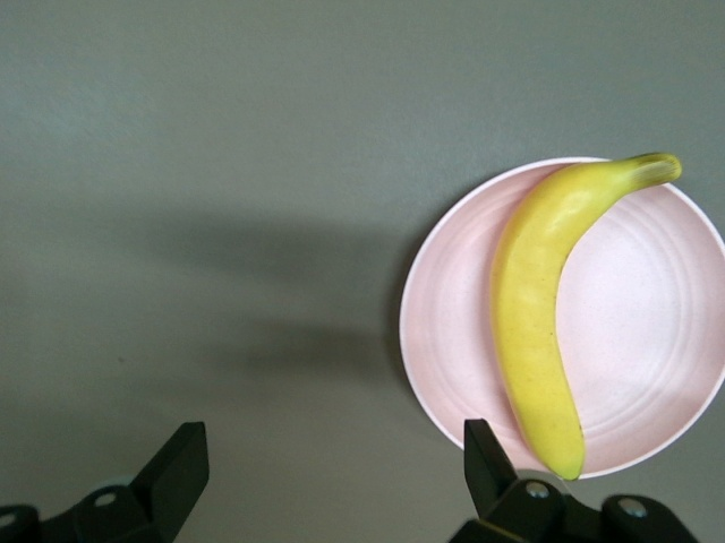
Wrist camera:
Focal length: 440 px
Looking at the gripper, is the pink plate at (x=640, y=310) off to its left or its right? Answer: right
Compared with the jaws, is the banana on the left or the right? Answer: right
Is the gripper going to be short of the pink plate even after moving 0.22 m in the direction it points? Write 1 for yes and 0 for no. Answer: 0
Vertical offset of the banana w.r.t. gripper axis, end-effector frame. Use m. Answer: up 0.07 m
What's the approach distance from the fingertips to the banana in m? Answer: approx. 0.08 m
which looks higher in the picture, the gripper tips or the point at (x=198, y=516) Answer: the gripper tips
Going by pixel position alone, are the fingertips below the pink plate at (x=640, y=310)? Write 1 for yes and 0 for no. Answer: 1
